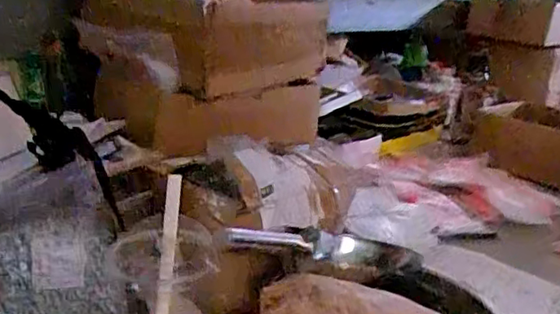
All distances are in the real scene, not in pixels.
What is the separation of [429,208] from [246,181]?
1.653ft

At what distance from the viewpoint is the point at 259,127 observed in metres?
0.89

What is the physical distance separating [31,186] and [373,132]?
2.518 ft

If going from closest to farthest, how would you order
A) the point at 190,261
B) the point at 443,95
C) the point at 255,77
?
1. the point at 190,261
2. the point at 255,77
3. the point at 443,95

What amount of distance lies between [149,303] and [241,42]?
34.0 centimetres

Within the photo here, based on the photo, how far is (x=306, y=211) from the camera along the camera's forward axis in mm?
700

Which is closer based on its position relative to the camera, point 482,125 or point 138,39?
point 138,39

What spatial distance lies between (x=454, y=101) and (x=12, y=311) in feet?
3.93

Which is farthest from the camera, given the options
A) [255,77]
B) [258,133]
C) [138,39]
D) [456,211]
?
[456,211]

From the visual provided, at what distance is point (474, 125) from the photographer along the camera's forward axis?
57.27 inches

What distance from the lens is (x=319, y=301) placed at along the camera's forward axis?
19.42 inches

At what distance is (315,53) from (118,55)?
0.32 m

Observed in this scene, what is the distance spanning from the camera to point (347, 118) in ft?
3.91

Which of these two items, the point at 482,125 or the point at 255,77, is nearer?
the point at 255,77

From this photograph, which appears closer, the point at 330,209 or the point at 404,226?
the point at 330,209

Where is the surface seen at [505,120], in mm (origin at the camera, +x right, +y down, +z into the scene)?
(529, -85, 1422)

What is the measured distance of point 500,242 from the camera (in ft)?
3.20

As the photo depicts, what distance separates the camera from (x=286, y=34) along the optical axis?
897 millimetres

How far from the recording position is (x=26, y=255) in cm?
53.5

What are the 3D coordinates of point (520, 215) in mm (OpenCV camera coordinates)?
(402, 98, 1013)

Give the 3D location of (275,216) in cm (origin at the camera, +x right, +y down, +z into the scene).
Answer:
(-0.5, 6.5, 65.6)

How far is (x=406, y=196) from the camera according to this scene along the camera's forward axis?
1059 mm

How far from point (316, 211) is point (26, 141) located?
13.11 inches
